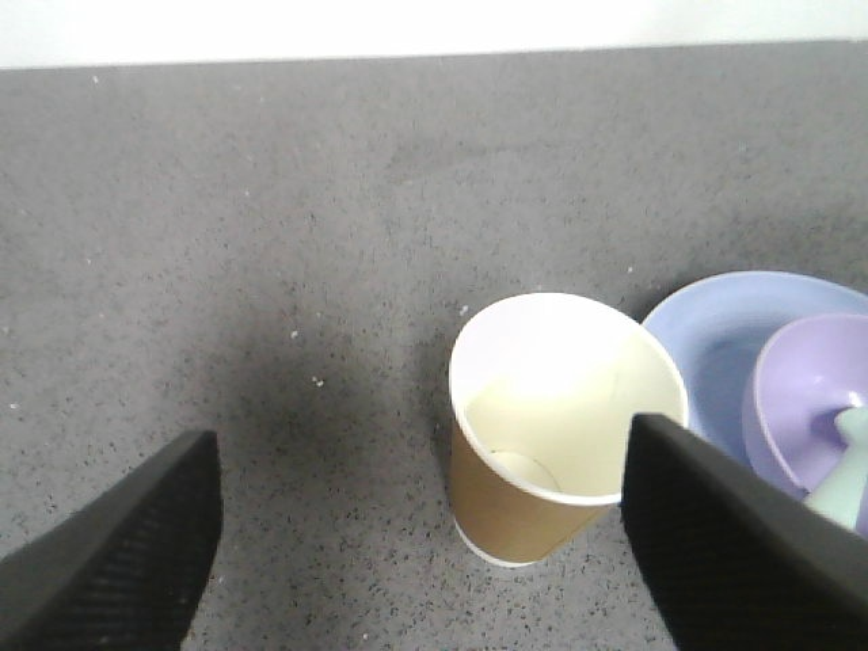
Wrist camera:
Q: From the camera's view, can you rule out the cup at column 552, row 372 being to the left of the pale mint-green spoon at column 836, row 498? Format: JSON
A: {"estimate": "no"}
Q: Moving rightward in the image from the pale mint-green spoon at column 836, row 498, is the gripper heading away from or toward the cup at column 552, row 372? Format: JSON
A: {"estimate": "away from"}
